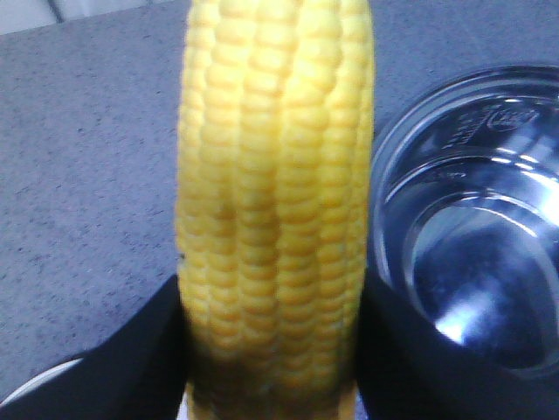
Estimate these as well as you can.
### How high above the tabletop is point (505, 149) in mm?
71 mm.

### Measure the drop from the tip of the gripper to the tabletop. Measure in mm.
228 mm.

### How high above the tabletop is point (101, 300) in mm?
0 mm.

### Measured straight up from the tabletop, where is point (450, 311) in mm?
26 mm.

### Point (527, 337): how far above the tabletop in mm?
27 mm.

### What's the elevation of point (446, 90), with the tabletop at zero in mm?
122 mm.

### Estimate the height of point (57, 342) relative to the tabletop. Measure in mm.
0 mm.

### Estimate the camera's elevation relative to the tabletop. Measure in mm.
351 mm.

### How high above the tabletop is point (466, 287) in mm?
26 mm.

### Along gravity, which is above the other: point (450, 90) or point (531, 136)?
Point (450, 90).

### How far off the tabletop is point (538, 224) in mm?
38 mm.

